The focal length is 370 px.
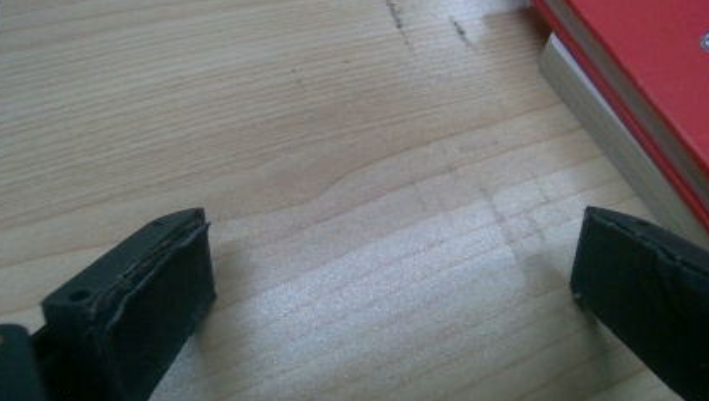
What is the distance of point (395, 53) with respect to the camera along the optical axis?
0.437ft

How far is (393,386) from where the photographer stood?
0.09 m

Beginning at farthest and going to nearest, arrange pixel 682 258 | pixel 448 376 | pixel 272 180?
pixel 272 180 > pixel 448 376 > pixel 682 258

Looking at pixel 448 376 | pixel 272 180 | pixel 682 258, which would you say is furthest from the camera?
pixel 272 180

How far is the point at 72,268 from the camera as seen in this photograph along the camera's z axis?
0.10 meters

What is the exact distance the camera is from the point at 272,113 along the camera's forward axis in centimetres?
12.2

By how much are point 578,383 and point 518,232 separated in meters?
0.04

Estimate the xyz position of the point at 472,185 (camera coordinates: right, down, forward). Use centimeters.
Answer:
(3.5, -0.5, 11.0)

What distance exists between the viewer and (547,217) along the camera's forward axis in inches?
4.15

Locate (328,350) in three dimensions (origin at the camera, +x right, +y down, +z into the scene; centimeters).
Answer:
(-0.6, 3.7, 9.1)

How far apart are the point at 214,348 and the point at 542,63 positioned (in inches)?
5.31

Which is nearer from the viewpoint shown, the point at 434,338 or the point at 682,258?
the point at 682,258

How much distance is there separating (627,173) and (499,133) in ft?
0.12

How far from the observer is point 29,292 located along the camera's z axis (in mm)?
97

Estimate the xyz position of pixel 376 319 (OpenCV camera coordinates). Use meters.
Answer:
(0.006, 0.030, 0.094)

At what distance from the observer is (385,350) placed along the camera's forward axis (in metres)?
0.09

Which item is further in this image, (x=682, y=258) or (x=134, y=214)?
(x=134, y=214)

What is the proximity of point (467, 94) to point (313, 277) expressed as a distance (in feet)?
0.26

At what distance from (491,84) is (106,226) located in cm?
12.9

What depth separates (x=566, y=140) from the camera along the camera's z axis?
4.59 inches

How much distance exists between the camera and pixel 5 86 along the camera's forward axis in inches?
5.04

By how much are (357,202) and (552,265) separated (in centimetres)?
5.6

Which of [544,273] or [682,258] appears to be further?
[544,273]
